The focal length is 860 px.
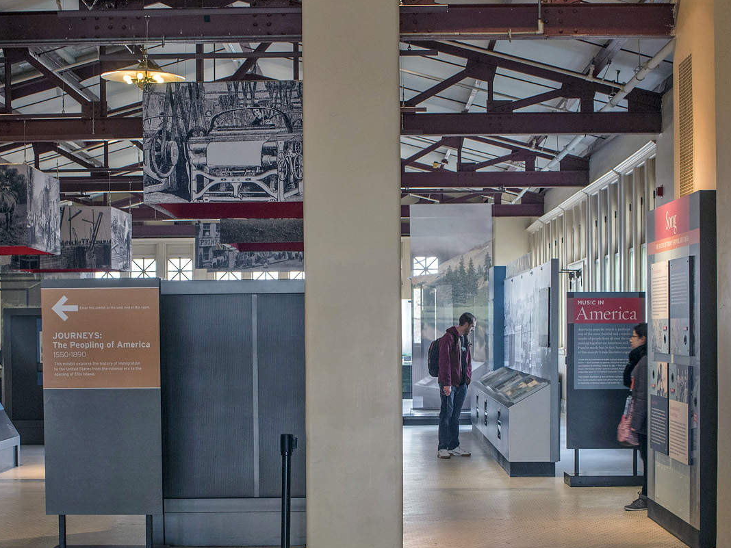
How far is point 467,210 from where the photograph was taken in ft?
42.6

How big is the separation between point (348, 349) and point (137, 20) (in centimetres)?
517

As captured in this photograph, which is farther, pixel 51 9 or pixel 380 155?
pixel 51 9

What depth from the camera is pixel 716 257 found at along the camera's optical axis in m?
5.55

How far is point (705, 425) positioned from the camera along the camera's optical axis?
5698mm

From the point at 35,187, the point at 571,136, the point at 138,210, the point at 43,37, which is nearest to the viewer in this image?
the point at 43,37

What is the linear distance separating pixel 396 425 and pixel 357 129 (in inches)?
64.9

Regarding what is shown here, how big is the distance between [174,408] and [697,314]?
11.8 ft

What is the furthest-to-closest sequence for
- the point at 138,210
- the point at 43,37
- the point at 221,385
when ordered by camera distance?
1. the point at 138,210
2. the point at 43,37
3. the point at 221,385

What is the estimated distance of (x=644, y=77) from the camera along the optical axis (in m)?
10.6

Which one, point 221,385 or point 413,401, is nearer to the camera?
point 221,385

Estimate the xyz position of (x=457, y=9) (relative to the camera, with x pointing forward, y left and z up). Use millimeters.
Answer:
(8577, -913, 2615)

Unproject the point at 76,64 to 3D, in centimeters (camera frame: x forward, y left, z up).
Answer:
(1395, 465, 336)

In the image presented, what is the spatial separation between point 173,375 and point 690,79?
207 inches

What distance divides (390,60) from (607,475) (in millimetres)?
5521

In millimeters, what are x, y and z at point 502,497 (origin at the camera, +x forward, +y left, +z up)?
(7850, -1264, -2054)

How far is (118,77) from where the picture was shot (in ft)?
28.6

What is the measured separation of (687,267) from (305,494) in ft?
9.89

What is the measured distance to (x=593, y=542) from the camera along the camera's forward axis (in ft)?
20.2

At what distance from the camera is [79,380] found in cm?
545

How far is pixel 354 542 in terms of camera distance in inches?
186

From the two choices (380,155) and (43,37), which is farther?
(43,37)

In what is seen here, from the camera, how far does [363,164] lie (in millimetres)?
4748
